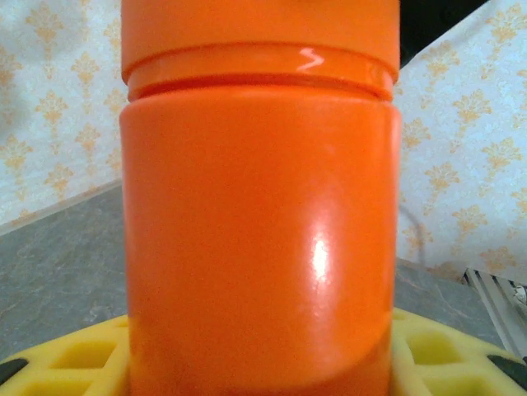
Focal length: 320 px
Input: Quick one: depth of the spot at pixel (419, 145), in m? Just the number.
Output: 0.57
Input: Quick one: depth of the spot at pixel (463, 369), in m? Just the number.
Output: 0.06
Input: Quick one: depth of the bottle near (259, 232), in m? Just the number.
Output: 0.05
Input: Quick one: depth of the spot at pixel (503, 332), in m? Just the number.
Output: 0.46
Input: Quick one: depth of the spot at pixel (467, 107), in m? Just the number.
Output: 0.53
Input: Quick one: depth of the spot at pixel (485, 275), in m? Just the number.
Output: 0.60
